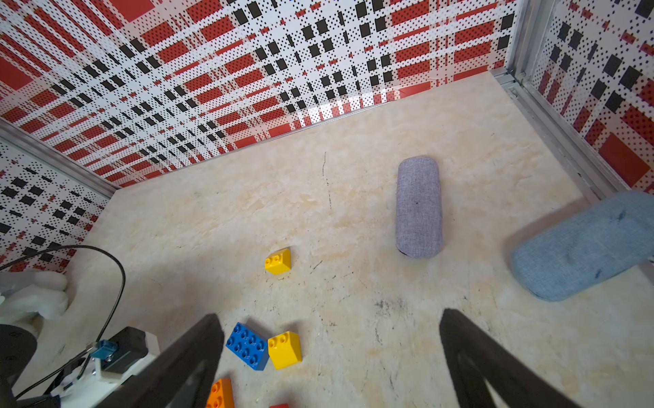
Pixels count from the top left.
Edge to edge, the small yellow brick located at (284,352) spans 4.0 cm.
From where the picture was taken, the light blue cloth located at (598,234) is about 23.9 cm away.
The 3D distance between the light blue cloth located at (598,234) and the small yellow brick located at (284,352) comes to 37.4 cm.
